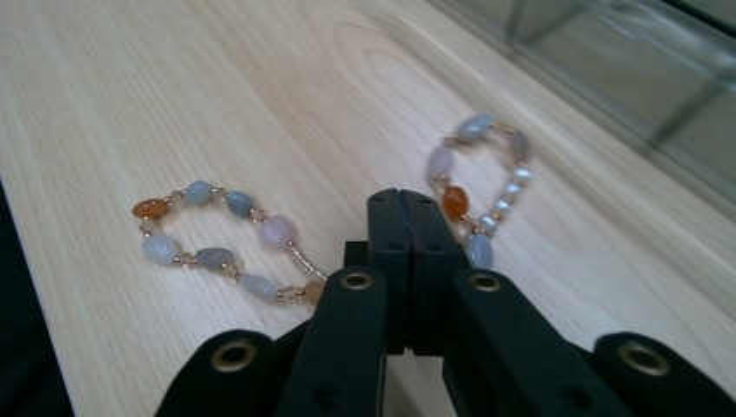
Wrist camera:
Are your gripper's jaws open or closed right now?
Closed
Depth check: is the spot at pixel (691, 190) in front of the spot at pixel (122, 113) from the camera's point of view? Write 1 for yes and 0 for no.
1
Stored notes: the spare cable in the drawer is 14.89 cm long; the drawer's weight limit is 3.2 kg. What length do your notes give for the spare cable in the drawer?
14.89 cm
dist the point seen at (608, 59) to the spot at pixel (224, 284)?
15.6 centimetres
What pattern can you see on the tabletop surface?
Pale wood grain
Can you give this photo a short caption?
Two beaded bracelets lie on a pale wooden table in front of a black gripper.
Which of the two, the point seen at (608, 59) or the spot at pixel (676, 178), is further from the camera?
the point seen at (608, 59)
